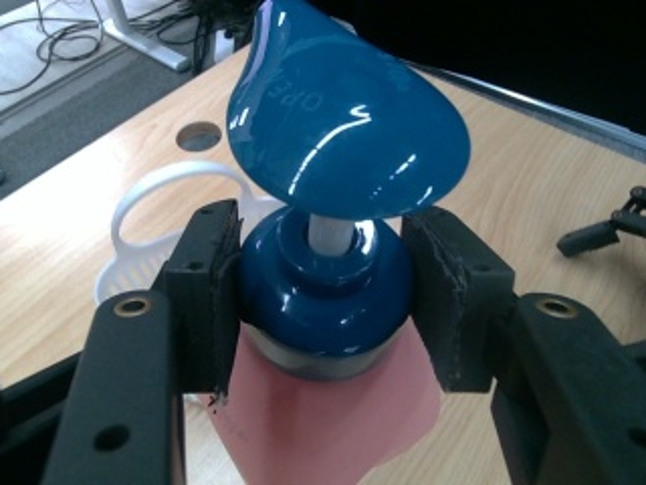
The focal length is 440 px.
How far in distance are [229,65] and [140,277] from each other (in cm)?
36.2

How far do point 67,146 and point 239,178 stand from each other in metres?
1.407

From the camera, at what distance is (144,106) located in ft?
4.971

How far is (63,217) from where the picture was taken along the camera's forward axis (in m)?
0.397

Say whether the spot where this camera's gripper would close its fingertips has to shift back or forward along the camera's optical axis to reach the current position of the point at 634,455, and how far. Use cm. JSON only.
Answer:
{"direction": "back", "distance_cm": 6.6}

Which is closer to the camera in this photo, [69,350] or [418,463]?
[418,463]

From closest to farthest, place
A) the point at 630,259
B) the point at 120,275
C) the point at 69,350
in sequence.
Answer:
the point at 120,275 → the point at 69,350 → the point at 630,259

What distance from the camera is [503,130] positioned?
475 millimetres

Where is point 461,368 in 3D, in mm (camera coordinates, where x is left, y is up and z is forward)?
(-25, -23, 80)

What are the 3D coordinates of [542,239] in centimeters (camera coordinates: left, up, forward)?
(-18.9, 0.3, 39.3)

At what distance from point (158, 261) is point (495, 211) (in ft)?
0.977

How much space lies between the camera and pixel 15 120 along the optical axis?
4.784 ft

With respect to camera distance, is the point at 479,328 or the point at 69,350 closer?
the point at 479,328

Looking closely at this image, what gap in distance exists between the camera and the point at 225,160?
0.445 metres

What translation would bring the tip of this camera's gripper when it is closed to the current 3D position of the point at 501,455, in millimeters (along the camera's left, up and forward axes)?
(-112, -135, 176)

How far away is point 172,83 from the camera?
1.592 meters

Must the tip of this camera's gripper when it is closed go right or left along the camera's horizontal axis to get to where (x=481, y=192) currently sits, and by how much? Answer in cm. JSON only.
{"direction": "right", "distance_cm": 14.6}

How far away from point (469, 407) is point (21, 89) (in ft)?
6.188

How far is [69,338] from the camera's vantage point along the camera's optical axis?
1.071 ft

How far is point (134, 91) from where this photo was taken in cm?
156.1

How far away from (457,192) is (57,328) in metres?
0.366

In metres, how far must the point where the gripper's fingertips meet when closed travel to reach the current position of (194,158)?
0.370

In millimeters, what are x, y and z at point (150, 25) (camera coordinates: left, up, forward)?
(743, 934, 1828)

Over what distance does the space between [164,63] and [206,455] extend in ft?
5.507

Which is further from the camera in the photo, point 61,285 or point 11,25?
point 11,25

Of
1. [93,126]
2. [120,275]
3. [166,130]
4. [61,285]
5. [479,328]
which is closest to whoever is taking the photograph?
[479,328]

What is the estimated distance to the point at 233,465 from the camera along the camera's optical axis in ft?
0.917
